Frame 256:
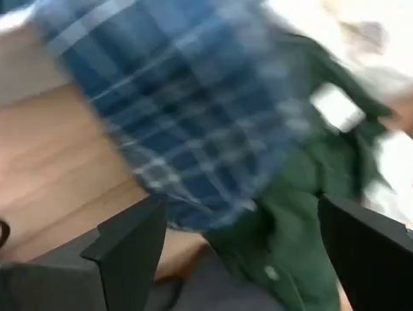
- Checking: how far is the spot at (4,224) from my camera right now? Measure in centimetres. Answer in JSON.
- {"estimate_cm": 30.9}
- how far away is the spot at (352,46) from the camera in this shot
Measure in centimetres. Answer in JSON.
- {"estimate_cm": 34.2}
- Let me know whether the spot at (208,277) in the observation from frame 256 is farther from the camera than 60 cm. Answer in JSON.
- {"estimate": false}
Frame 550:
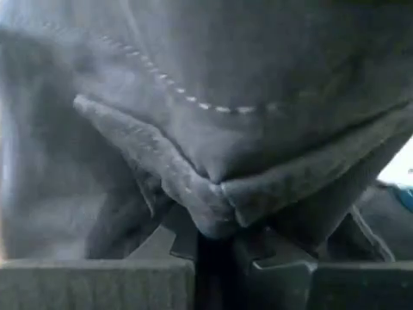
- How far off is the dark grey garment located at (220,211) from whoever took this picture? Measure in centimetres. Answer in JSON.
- {"estimate_cm": 7.1}
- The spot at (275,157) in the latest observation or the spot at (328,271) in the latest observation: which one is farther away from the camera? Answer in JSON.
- {"estimate": "spot at (275,157) in the latest observation"}
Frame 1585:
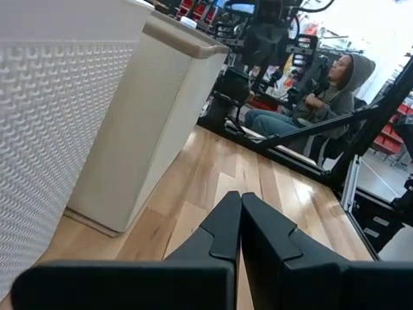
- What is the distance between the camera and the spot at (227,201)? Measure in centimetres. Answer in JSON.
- {"estimate_cm": 9.2}
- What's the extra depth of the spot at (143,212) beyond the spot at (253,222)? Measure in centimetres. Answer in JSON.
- {"estimate_cm": 27.9}
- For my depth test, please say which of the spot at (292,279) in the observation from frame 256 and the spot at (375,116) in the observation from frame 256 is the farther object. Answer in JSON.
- {"estimate": "spot at (375,116) in the observation from frame 256"}
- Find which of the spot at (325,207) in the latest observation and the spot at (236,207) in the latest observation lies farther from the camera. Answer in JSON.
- {"estimate": "spot at (325,207) in the latest observation"}
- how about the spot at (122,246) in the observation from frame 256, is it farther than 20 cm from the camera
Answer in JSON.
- {"estimate": false}
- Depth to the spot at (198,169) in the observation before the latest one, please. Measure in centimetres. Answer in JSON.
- {"estimate_cm": 7.3}
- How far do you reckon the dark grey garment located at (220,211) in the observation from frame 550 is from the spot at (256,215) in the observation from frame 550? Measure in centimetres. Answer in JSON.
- {"estimate_cm": 1.0}
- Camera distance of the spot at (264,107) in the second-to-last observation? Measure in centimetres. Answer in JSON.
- {"estimate_cm": 6.6}
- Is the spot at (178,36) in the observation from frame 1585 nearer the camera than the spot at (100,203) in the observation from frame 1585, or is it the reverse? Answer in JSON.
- {"estimate": "spot at (178,36) in the observation from frame 1585"}
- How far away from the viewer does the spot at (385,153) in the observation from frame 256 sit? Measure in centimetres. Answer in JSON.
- {"estimate_cm": 34.1}
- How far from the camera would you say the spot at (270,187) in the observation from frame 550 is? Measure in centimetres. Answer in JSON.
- {"estimate_cm": 7.0}
